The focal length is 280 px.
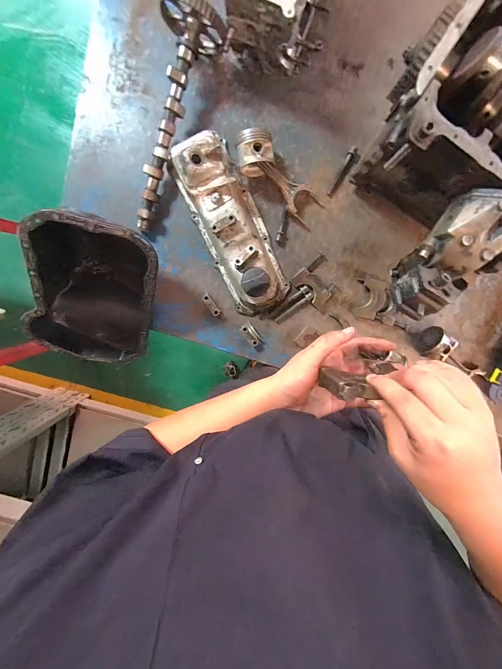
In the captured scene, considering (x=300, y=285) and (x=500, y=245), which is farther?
(x=300, y=285)

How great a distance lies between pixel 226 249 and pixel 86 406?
1333 millimetres

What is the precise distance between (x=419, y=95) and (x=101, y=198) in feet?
2.19

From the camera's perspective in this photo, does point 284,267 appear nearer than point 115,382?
Yes

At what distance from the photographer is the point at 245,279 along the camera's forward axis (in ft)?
2.04

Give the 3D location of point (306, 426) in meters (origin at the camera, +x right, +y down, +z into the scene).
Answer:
(0.064, 0.107, 0.326)

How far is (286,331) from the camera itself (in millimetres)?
710

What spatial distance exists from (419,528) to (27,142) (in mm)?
2016

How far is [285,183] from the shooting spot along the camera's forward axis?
62.0 centimetres

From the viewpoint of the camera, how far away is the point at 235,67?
2.019 feet

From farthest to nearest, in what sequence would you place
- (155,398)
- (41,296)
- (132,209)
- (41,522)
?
(155,398) → (132,209) → (41,296) → (41,522)

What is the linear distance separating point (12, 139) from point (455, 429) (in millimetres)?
2052

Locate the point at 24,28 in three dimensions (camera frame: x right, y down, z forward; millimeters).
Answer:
(-1009, -1366, 1247)

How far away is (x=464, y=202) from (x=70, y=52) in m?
1.81

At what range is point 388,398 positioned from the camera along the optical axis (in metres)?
0.26

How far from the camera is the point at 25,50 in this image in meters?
1.27

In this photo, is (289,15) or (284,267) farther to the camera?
(284,267)

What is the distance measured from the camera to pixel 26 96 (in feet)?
4.31

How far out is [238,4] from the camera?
1.561 ft

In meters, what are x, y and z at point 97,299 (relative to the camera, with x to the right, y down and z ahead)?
(-0.397, -0.090, 0.724)

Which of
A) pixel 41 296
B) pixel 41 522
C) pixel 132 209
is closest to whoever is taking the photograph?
pixel 41 522

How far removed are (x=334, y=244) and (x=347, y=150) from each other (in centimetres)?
20.2

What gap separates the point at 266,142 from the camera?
0.58m
